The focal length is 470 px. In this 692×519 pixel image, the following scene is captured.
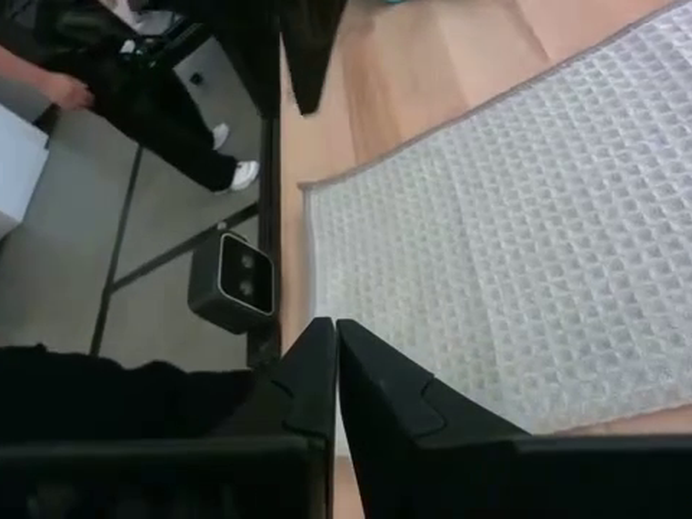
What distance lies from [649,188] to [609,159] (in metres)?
0.023

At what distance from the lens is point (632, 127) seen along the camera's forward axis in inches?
8.72

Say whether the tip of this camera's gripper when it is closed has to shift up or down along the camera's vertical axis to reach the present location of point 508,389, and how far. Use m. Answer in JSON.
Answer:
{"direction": "down", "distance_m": 0.034}

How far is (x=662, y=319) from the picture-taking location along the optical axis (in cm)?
17.9

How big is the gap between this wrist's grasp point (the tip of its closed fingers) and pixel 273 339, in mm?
173

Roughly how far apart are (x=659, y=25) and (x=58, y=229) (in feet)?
11.206

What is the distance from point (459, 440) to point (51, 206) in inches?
152.76

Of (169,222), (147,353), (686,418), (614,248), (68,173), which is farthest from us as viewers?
(68,173)

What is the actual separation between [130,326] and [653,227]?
2.021 metres

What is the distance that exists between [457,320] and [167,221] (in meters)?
2.130

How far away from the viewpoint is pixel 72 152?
3.567m

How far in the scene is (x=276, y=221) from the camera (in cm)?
33.0

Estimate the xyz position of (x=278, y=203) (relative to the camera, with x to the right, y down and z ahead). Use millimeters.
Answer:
(-49, -40, 338)

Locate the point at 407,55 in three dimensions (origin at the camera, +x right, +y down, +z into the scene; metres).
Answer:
(0.042, -0.144, 0.336)

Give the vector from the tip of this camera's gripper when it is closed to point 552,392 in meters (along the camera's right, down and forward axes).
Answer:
(0.078, 0.032, 0.076)

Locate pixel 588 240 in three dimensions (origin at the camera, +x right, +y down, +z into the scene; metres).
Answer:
(0.101, -0.008, 0.207)

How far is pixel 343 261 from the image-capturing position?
0.277m

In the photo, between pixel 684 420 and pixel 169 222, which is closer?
pixel 684 420

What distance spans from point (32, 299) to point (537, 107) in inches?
123.96

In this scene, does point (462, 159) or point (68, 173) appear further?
point (68, 173)

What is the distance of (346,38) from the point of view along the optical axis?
39.5cm

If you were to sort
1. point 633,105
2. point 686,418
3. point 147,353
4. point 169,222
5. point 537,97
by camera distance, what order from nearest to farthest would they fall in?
1. point 686,418
2. point 633,105
3. point 537,97
4. point 147,353
5. point 169,222

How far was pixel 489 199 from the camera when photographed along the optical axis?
242mm

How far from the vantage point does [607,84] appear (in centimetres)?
23.7

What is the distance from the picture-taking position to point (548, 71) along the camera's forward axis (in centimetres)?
26.1

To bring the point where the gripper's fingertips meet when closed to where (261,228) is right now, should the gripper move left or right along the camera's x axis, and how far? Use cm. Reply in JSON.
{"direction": "left", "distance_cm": 6.2}
